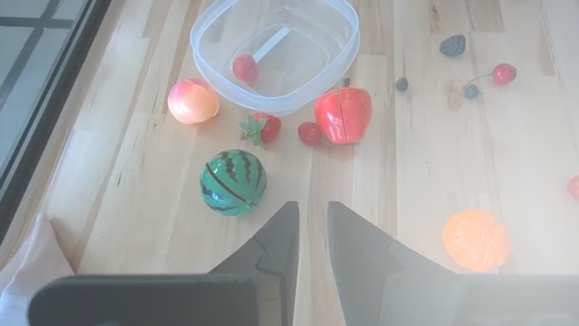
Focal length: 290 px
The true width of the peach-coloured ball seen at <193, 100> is 5.0cm.
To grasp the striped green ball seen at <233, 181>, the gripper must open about 5.8cm.
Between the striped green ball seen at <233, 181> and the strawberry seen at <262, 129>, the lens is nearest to the striped green ball.
